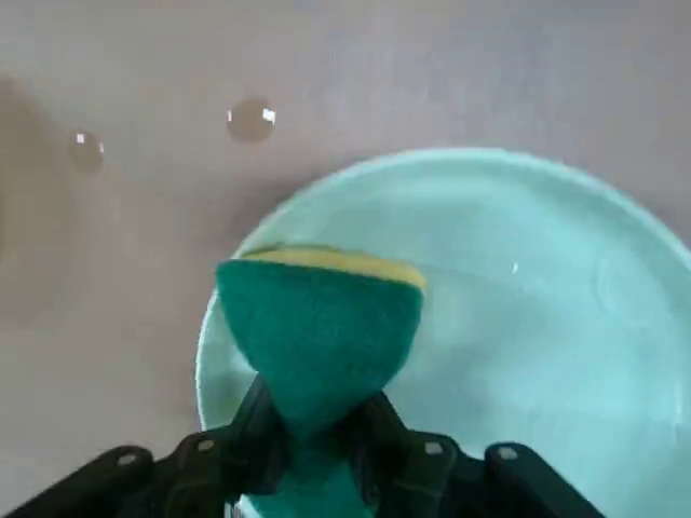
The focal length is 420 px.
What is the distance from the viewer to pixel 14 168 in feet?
0.575

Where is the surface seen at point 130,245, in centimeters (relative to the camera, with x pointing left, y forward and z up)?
(9.1, 17.4, 0.8)

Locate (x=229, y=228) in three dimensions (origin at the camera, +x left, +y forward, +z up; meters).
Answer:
(0.047, 0.164, 0.014)

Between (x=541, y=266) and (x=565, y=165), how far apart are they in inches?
1.34

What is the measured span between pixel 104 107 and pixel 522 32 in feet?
0.505

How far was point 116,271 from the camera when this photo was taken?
17.8 cm

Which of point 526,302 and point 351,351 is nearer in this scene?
point 351,351

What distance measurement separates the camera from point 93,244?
17.7 centimetres

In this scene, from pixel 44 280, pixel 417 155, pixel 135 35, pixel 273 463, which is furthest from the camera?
pixel 44 280

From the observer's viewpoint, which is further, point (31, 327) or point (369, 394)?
point (31, 327)

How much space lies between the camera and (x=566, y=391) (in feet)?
0.491

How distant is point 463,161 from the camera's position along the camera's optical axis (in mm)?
130

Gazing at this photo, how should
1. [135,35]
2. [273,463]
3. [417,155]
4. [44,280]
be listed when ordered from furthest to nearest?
[44,280], [135,35], [417,155], [273,463]

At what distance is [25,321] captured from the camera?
19.3cm

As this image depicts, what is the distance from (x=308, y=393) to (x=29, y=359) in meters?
0.161

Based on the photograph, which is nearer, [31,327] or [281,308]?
[281,308]

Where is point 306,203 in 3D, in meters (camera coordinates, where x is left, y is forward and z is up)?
(0.014, 0.140, 0.020)

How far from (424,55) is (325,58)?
34 mm

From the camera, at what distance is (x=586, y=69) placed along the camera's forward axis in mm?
129

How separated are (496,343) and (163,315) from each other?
13.6 cm

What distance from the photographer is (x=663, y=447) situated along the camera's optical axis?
0.142m

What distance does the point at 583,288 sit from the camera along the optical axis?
0.140m

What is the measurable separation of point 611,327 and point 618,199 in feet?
0.153
